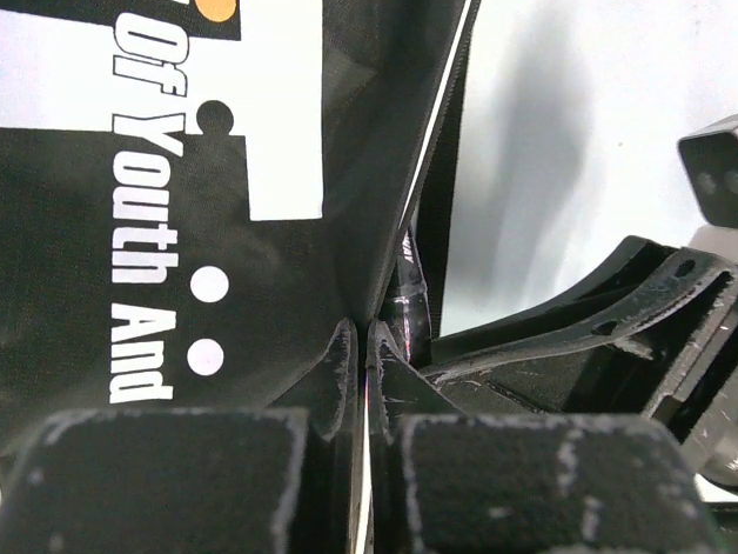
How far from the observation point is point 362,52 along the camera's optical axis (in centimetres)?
18.5

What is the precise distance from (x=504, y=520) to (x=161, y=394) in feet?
0.61

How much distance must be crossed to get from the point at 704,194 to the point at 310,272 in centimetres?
17.3

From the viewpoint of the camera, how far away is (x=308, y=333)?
0.664 ft

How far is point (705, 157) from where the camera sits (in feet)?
0.62

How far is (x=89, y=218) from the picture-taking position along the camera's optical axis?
173 mm

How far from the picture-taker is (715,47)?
0.29 m

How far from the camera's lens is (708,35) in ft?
0.94

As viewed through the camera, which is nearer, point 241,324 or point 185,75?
point 185,75

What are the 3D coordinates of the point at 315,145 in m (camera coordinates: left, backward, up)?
(0.023, -0.194, 0.055)

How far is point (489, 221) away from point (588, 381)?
4.43 inches

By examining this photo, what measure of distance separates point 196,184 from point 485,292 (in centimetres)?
16.5

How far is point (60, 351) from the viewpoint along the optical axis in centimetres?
17.4

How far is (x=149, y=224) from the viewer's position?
0.18 metres

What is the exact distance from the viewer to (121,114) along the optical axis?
170 mm

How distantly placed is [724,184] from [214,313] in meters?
0.21

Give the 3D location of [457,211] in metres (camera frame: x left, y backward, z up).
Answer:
(-0.048, -0.251, 0.036)

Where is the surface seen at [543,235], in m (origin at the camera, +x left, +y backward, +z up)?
(-0.103, -0.272, 0.025)

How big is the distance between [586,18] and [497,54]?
63mm

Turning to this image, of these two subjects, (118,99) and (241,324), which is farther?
(241,324)

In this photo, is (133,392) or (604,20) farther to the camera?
(604,20)
